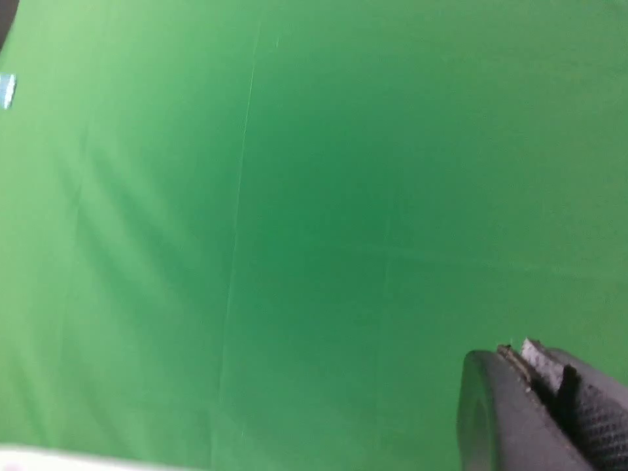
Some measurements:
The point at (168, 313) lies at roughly sixty-six centimetres from the camera.
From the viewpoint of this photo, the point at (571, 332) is seventy centimetres away.
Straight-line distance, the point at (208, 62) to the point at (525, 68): thirty-eight centimetres.
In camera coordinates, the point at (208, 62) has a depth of sixty-eight centimetres.
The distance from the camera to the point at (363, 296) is sixty-seven centimetres.
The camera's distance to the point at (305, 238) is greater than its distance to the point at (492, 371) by fifty-seven centimetres.
